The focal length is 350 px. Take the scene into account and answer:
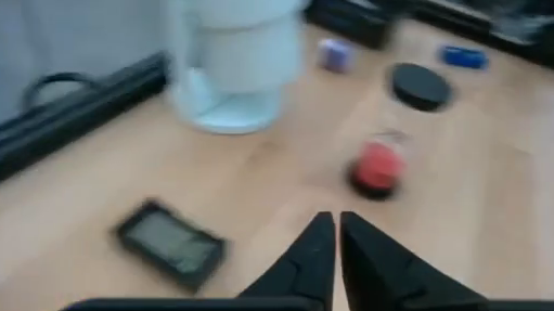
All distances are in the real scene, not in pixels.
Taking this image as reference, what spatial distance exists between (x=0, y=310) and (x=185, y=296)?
0.289 ft

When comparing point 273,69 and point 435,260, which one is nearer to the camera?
point 435,260

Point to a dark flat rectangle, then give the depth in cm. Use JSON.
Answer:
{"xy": [168, 243], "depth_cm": 20.5}

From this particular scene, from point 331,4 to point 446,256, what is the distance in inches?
14.39

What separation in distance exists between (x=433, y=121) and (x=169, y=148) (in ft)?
0.878

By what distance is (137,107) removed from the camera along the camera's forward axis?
0.315 meters

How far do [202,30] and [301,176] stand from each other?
0.425 feet

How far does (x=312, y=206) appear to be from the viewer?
0.850 ft

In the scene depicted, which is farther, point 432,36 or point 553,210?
point 432,36

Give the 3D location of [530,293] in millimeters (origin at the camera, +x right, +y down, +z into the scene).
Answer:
(174, 95, 226)

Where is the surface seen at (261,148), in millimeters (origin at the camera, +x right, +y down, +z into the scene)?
(-12, -5, 298)

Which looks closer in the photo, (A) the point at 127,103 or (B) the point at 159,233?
(B) the point at 159,233

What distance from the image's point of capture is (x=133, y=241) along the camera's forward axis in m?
0.204

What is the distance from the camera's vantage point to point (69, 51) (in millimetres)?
1745

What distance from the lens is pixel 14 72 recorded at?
5.162ft

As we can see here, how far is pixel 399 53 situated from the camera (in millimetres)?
481

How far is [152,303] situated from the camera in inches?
1.41

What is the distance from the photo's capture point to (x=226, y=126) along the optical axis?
301 millimetres
